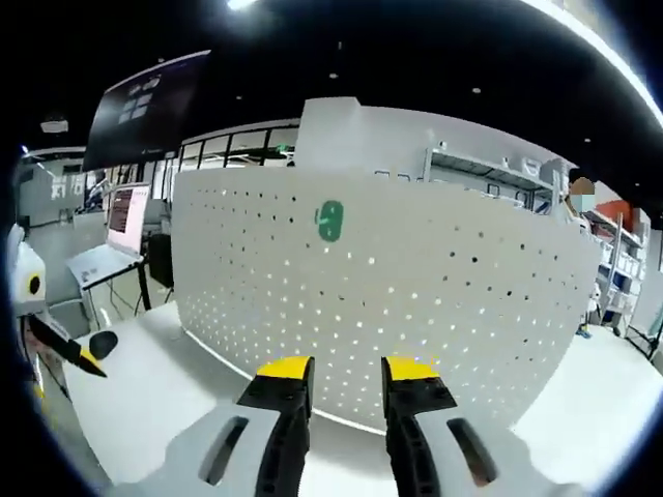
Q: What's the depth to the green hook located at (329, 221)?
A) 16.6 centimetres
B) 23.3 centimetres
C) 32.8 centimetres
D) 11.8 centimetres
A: B) 23.3 centimetres
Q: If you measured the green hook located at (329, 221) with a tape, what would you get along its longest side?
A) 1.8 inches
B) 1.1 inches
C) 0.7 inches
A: A) 1.8 inches
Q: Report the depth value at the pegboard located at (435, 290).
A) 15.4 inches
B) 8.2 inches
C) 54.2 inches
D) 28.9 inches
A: B) 8.2 inches
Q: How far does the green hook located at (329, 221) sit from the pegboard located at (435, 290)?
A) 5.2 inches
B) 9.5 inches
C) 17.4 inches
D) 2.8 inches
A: A) 5.2 inches
